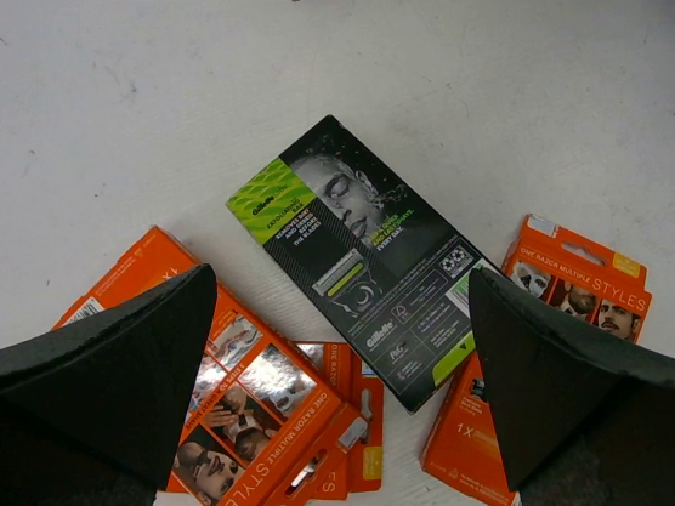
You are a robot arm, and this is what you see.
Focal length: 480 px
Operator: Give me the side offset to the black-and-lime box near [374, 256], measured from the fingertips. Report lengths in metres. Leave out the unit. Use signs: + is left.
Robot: -0.013
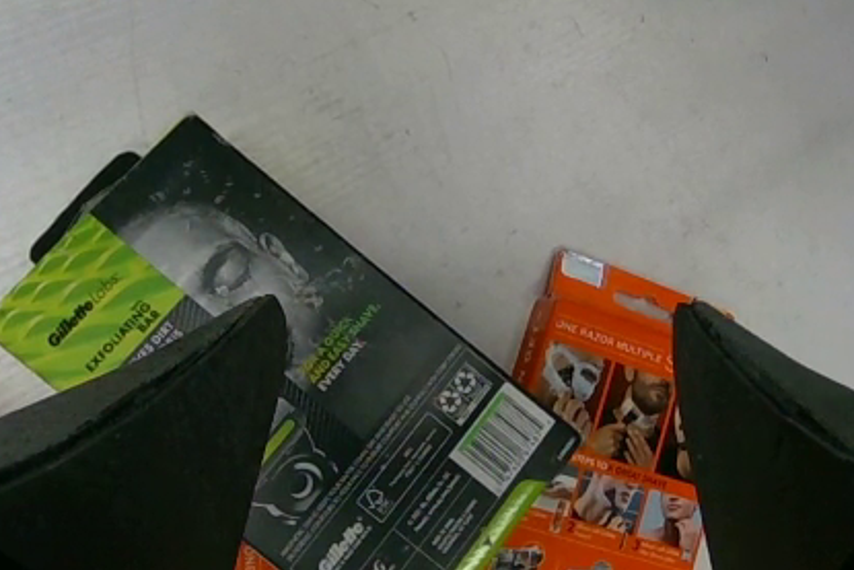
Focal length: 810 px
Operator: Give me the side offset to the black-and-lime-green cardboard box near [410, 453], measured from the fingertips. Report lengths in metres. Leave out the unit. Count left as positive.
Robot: 0.028
